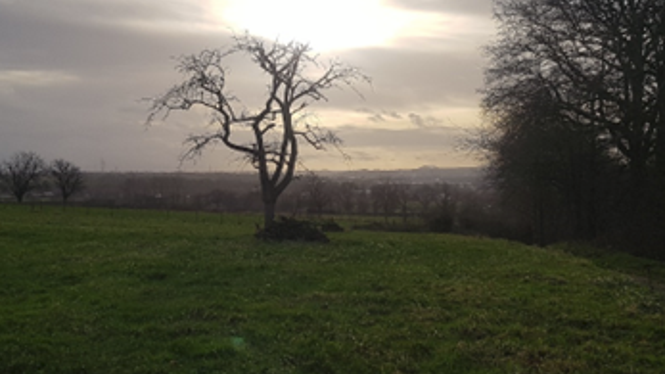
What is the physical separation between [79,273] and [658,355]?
12.8 metres

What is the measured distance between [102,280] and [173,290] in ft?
6.66

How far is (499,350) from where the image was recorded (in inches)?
404

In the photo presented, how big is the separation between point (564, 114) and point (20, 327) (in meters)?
25.6

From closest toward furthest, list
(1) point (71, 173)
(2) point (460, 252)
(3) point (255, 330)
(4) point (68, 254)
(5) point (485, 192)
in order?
(3) point (255, 330)
(4) point (68, 254)
(2) point (460, 252)
(5) point (485, 192)
(1) point (71, 173)

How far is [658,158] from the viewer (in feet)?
85.2

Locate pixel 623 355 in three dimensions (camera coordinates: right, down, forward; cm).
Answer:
(394, 229, 985)

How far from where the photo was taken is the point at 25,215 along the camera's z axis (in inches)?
1645

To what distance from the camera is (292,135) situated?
31.1 meters

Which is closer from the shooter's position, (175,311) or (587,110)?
(175,311)

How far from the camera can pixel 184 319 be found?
39.9 feet

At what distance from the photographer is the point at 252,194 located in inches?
2863

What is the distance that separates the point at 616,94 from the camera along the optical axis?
92.2ft

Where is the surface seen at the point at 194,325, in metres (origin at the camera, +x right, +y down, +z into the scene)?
(-2.38, 2.37, 11.63)

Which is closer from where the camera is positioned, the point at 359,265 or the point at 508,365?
the point at 508,365

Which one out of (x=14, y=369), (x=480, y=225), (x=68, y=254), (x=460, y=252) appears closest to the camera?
(x=14, y=369)

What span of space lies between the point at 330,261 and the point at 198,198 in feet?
181

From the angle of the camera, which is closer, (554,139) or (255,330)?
(255,330)

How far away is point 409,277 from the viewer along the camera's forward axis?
17611 mm

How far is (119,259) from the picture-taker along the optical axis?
1934cm

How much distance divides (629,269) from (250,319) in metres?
13.6

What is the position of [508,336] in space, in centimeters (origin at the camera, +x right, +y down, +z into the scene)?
(270, 231, 1101)

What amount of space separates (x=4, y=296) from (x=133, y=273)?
3.60m
